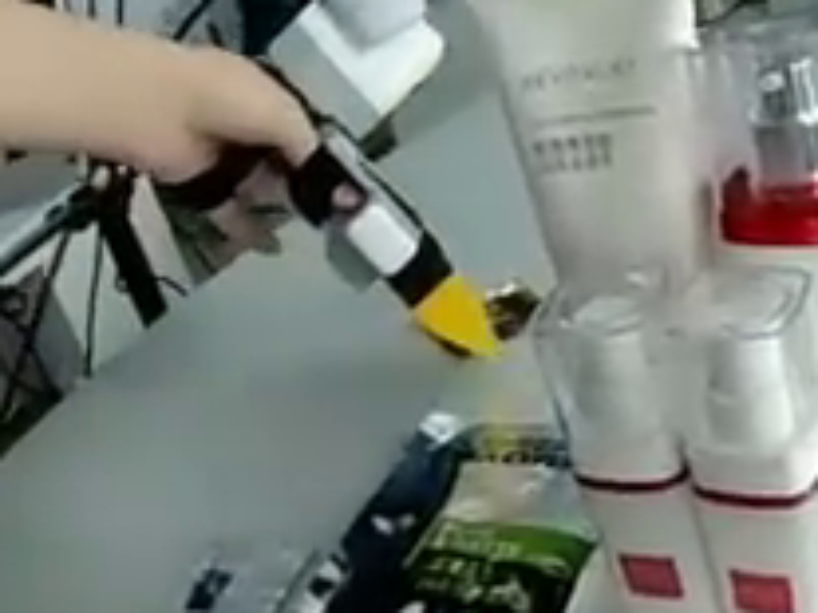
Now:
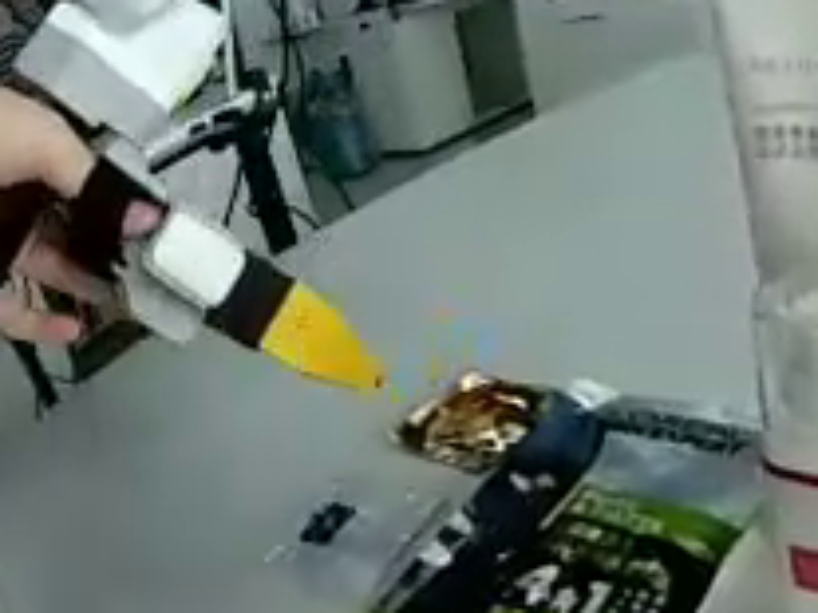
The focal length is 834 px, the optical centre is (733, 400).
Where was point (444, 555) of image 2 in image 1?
[318, 606]
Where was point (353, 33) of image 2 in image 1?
hidden
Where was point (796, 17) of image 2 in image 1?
[560, 29]
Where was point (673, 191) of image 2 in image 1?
[519, 213]
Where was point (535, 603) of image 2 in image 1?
out of view
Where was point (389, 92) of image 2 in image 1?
hidden
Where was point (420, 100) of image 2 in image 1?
hidden
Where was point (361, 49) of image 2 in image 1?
hidden
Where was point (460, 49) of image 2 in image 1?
hidden
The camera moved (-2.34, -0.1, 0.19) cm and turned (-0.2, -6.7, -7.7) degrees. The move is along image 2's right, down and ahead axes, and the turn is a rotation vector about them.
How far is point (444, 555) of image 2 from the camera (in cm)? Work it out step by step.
In image 1: (318, 606)
Lens distortion: too large to triangulate
Depth ≈ 28.8 cm
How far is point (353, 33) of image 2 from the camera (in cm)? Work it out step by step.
In image 1: hidden, so can't triangulate
Depth ≈ 326.2 cm
